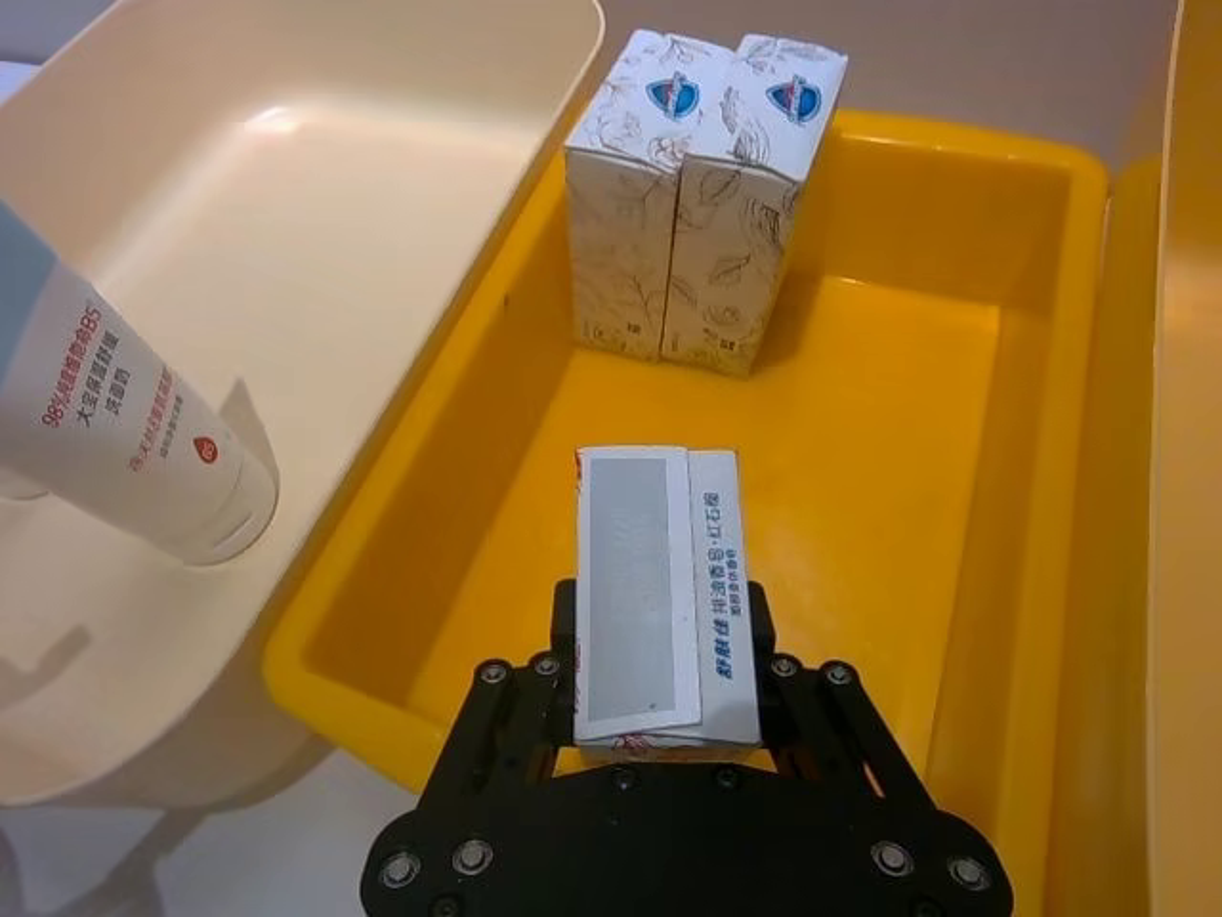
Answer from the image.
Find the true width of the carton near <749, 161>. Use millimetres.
about 34 millimetres
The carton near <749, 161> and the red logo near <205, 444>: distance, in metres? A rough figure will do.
about 0.20 metres
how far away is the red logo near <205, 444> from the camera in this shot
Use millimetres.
about 252 millimetres
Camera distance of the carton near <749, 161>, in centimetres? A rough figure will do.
about 21 centimetres
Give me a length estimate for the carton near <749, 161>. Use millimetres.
about 111 millimetres
